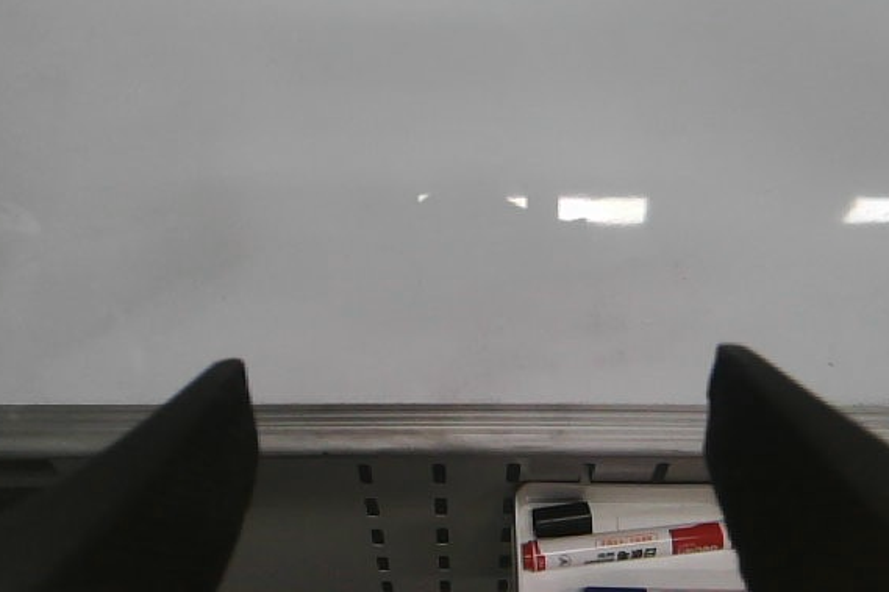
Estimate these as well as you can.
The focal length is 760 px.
### How far is the marker @ x=708, y=536 beyond where the jaws currently end, along the gripper axis?
0.216m.

### Up or down in my own frame, to aim at the marker @ x=708, y=536?
Down.

### In the photo, does the marker @ x=708, y=536 appear to the left of the hand?
No.

